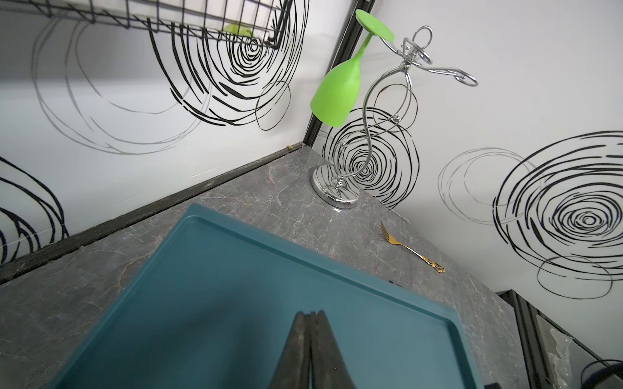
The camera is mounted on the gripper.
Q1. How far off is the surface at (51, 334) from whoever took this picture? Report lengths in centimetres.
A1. That's 23.3 centimetres.

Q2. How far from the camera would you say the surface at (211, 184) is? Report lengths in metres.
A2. 0.472 metres from the camera.

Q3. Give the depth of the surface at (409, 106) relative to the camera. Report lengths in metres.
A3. I'd say 0.584 metres.

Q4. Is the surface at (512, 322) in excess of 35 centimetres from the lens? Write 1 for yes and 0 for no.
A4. 1

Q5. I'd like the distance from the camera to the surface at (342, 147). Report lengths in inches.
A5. That's 28.9 inches.

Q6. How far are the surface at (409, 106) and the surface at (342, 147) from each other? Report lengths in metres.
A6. I'd say 0.228 metres.

